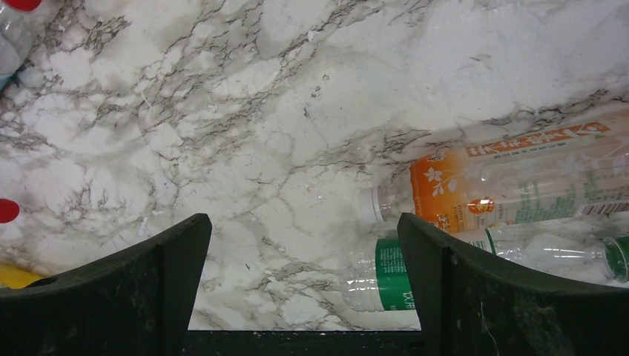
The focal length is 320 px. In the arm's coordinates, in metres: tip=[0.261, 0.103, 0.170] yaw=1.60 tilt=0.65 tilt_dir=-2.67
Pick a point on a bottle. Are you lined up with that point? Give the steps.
Bottle: at (549, 174)
Going straight down, the gripper lands at: (361, 150)
Offset right in the image ≈ 0.130 m
Offset up in the image ≈ 0.004 m
Image right, in the arm's axes = (cos(yaw), sin(yaw)) = (cos(1.60), sin(1.60)) = (-0.029, 1.000)
Image up, in the arm's axes = (-sin(yaw), cos(yaw)) = (-1.000, -0.029)
Move = offset right × image right + offset up × image up = 0.130 × (-0.029, 1.000) + 0.004 × (-1.000, -0.029) = (-0.008, 0.130) m
Goal = tip + move = (0.261, 0.103) + (-0.008, 0.130) = (0.253, 0.233) m
Distance to move = √((-0.008)² + 0.130²) = 0.130 m
Lined up (within 0.02 m)? 0.130 ≥ 0.02, so no
